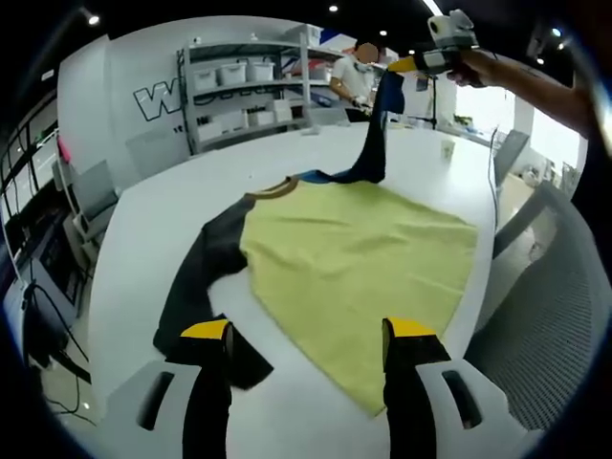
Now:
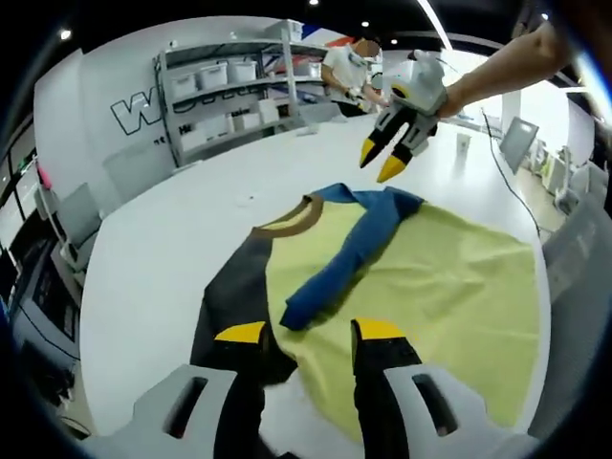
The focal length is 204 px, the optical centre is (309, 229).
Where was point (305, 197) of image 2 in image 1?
[287, 177]
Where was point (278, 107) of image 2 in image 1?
[292, 108]
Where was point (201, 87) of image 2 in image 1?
[220, 83]
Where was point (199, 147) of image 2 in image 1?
[214, 139]
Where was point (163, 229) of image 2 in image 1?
[179, 195]
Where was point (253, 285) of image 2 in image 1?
[237, 223]
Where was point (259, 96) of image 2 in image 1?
[275, 95]
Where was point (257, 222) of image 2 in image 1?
[250, 191]
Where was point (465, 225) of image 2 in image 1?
[410, 203]
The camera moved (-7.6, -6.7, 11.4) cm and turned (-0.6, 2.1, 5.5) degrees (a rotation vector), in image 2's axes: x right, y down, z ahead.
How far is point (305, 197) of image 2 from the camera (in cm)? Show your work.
In image 1: (287, 177)
Lens distortion: small
With the camera's turn undone = (287, 177) rotated by (0.6, -2.1, -5.5) degrees = (274, 177)
Parallax in x = 274 - 305 = -31 px
Pixels from centre = 274 - 309 = -35 px
Depth = (focal length · move right - pixels from centre · move ahead) / parallax = (204 · (-7.6) - (-35) · 11.4) / (-31) = (-1550.4 - (-399)) / (-31) = -1151.4 / (-31) = 37.1 cm
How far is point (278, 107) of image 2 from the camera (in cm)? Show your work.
In image 1: (292, 108)
Lens distortion: too large to triangulate
Depth ≈ 260.3 cm
